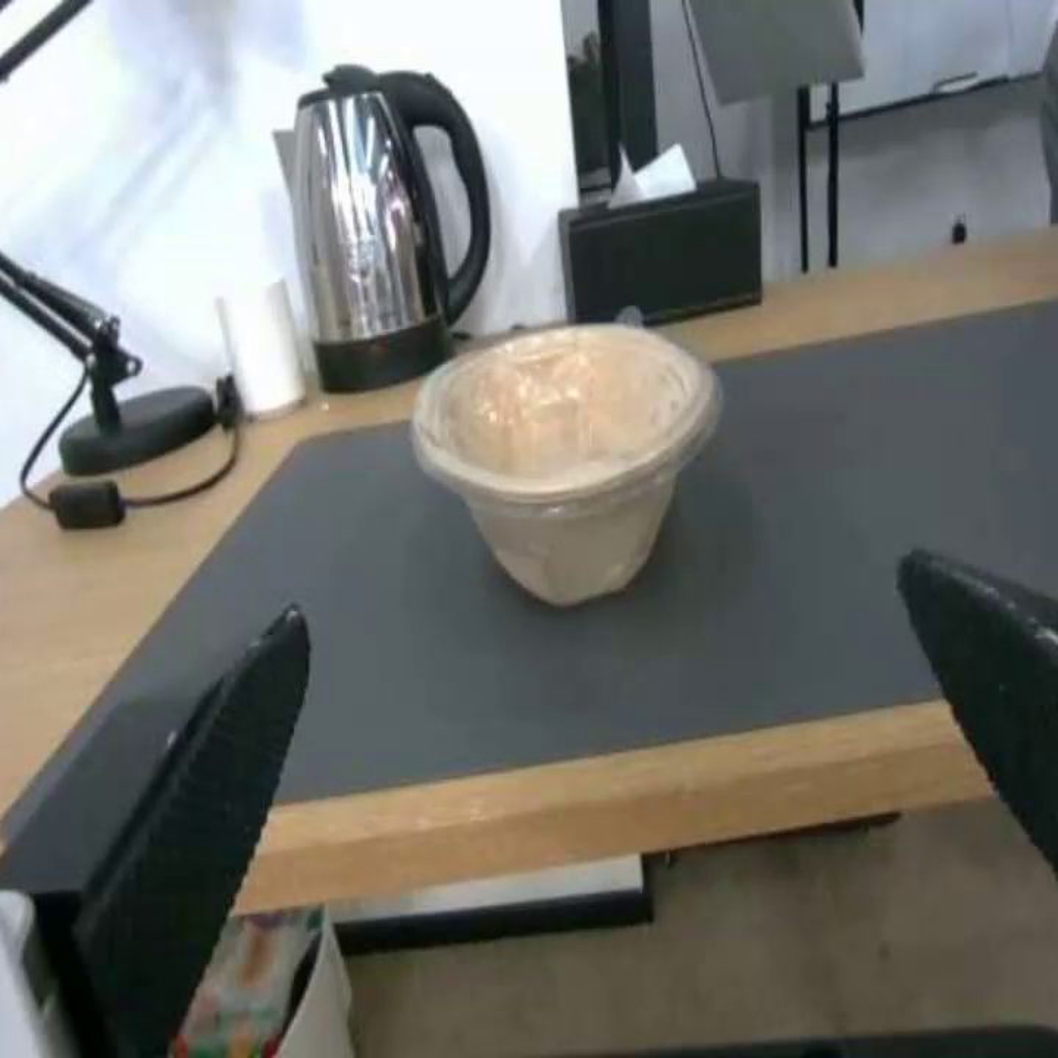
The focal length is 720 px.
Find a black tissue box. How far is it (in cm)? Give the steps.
Location: (675, 259)
Edges: (565, 277), (759, 236)
Size in the image = √((759 − 565)² + (277 − 236)²) = 198 px
Physical size ≈ 19.8 cm
Depth = focal length × physical size / size in the image = 720 × 19.8 / 198 = 72.0 cm
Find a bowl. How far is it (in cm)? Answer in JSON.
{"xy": [563, 431], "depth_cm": 41.1}
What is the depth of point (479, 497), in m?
0.275
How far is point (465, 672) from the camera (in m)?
0.290
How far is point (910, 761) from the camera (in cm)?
21.8
